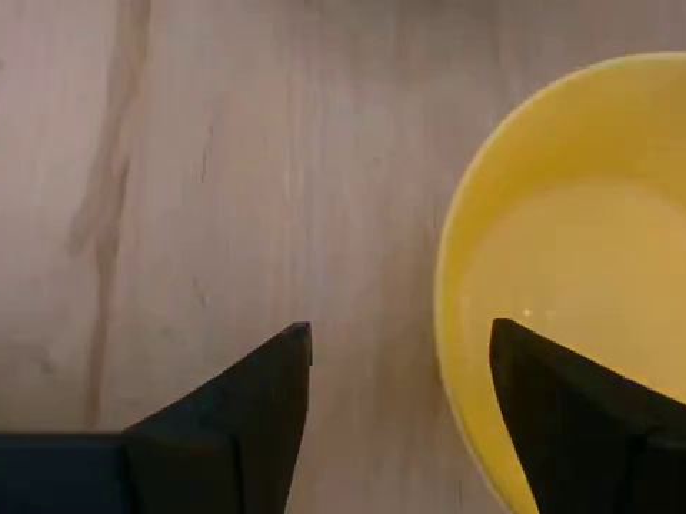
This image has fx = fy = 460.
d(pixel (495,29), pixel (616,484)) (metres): 0.145
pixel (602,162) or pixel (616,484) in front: pixel (616,484)
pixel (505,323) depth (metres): 0.103
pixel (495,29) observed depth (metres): 0.157
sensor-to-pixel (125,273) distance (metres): 0.132
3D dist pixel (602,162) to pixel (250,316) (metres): 0.108
